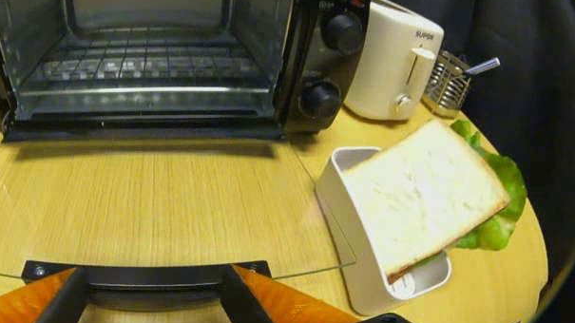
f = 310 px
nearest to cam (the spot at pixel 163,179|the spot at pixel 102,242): spot at pixel 102,242
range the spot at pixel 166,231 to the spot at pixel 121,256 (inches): 1.6
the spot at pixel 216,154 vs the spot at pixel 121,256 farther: spot at pixel 216,154
